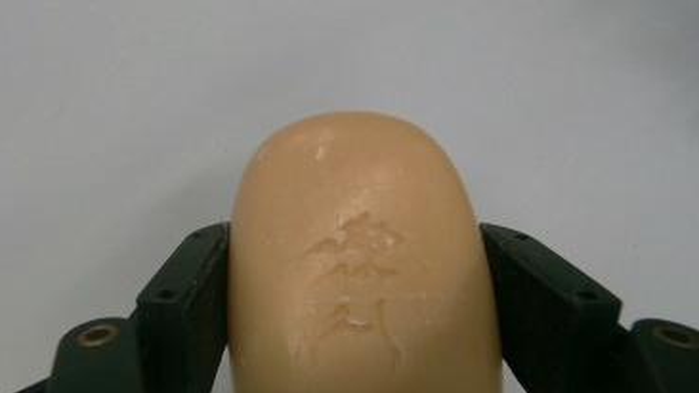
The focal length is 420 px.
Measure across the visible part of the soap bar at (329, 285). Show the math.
Actual size ≈ 5.2 cm
Endpoints: (230, 285), (489, 285)
Size in pixels = 489 − 230 = 259 px
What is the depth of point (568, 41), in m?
0.205
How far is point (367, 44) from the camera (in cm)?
20.5
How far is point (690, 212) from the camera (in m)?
0.169
